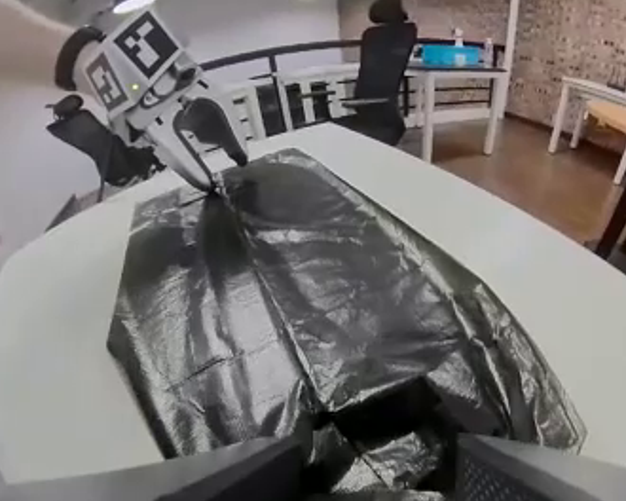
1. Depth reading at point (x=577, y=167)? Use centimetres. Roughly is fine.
Around 189 cm.
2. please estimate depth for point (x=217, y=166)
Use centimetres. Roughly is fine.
Approximately 46 cm.
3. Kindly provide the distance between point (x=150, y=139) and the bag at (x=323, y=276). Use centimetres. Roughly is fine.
Roughly 28 cm.
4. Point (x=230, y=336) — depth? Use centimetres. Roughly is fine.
That's 14 cm.
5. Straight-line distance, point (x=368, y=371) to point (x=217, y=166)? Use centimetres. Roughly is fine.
Just about 44 cm.
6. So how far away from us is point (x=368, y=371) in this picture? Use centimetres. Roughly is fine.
11 cm from the camera.
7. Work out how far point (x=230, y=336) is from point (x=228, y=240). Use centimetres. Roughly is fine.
Around 8 cm, point to point.
